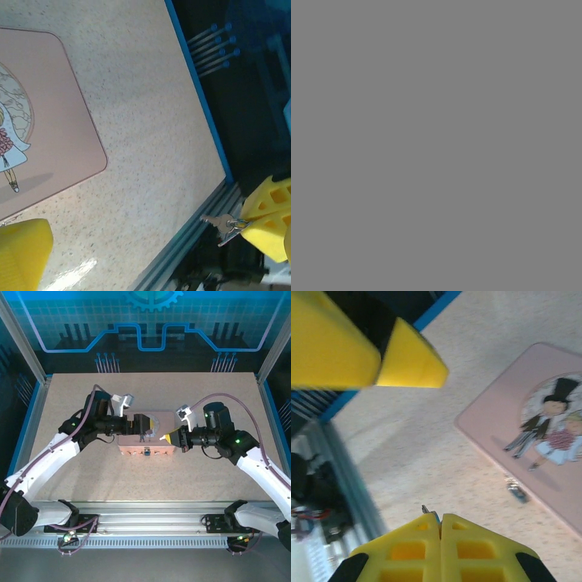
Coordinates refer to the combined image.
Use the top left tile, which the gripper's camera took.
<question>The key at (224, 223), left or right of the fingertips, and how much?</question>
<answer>4.2 centimeters right, roughly.</answer>
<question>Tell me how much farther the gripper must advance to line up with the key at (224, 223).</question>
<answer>6.2 centimeters more.</answer>
